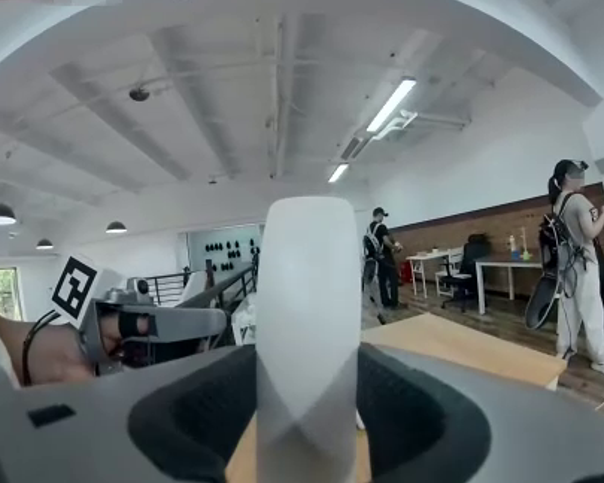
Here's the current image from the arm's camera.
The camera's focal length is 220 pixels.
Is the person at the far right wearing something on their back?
Yes, a backpack.
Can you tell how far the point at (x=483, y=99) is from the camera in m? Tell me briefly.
It's about 2.42 meters away.
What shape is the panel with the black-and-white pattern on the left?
Square.
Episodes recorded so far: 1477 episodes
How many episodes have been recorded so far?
1477 episodes
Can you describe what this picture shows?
A wide-angle view from a gripper in a bright room with a white beamed ceiling, where people wearing backpacks stand near desks and a black-and-white marker is visible at the left.
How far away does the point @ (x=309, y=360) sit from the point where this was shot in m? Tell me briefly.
It's about 0.09 meters away.
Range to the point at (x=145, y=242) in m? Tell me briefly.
I'd say 5.66 meters.
